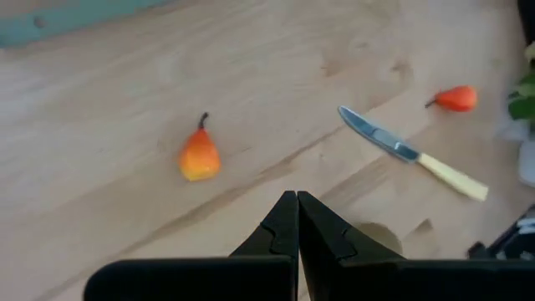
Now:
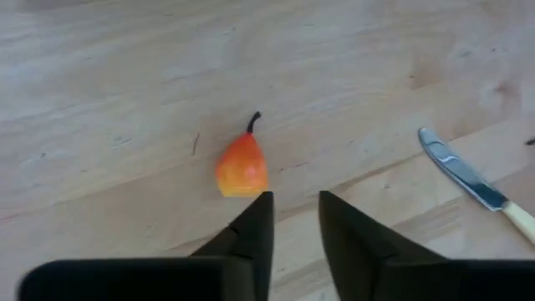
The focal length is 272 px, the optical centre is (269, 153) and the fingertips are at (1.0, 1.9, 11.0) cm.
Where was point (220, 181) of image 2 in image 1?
[184, 170]
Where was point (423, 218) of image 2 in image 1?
[357, 176]
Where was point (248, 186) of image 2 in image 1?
[207, 171]
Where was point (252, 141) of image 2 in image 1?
[204, 136]
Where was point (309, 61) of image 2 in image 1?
[240, 68]
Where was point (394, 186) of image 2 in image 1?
[327, 154]
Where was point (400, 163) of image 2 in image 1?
[328, 136]
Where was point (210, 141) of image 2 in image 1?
[171, 141]
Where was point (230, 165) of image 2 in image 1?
[190, 157]
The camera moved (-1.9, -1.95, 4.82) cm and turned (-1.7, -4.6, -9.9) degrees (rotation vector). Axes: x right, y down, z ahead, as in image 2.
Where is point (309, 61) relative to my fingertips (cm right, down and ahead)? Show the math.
Same point in image 1: (240, 68)
Lens distortion: small
Corrected for the turn = (240, 68) rotated by (1.7, 4.6, 9.9) degrees = (277, 57)
Parallax in x = 277 - 309 = -32 px
Pixels from centre = 277 - 269 = 8 px
Depth = (focal length * move right - pixels from centre * move ahead) / parallax = (272 * (-1.9) - 8 * 4.82) / (-32) = (-516.8 - 38.56) / (-32) = -555.36 / (-32) = 17.4 cm
Right of the camera = (x - centre x) * depth / focal length = (309 - 269) * 17.4 / 272 = 2.6 cm
Down from the camera = (y - centre y) * depth / focal length = (61 - 153) * 17.4 / 272 = -5.9 cm
From the fingertips = (right, down, depth) - fingertips = (2.6, -5.9, 17.4) - (1.0, 1.9, 11.0) = (1.6, -7.8, 6.4) cm
Between the fingers? no
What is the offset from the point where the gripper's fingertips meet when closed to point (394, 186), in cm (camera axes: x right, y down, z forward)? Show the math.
Same point in image 1: (327, 154)
Lens distortion: small
Corrected for the turn = (327, 154) rotated by (1.7, 4.6, 9.9) degrees = (350, 158)
Parallax in x = 350 - 394 = -44 px
Pixels from centre = 350 - 269 = 81 px
Depth = (focal length * move right - pixels from centre * move ahead) / parallax = (272 * (-1.9) - 81 * 4.82) / (-44) = (-516.8 - 390.42) / (-44) = -907.22 / (-44) = 20.6 cm
Right of the camera = (x - centre x) * depth / focal length = (394 - 269) * 20.6 / 272 = 9.5 cm
Down from the camera = (y - centre y) * depth / focal length = (186 - 153) * 20.6 / 272 = 2.5 cm
From the fingertips = (right, down, depth) - fingertips = (9.5, 2.5, 20.6) - (1.0, 1.9, 11.0) = (8.5, 0.6, 9.6) cm
Between the fingers? no
